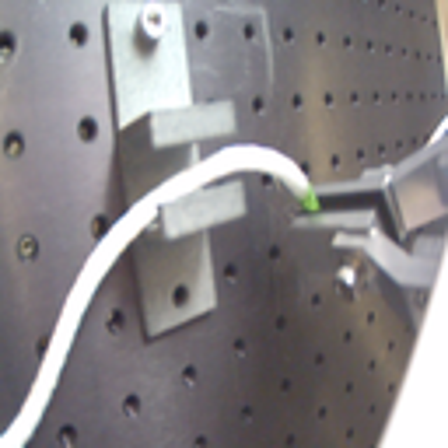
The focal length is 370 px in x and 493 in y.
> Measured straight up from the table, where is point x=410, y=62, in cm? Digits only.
0.0
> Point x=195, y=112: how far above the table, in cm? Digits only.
2.9
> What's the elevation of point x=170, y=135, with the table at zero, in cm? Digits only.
2.9
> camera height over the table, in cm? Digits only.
11.9
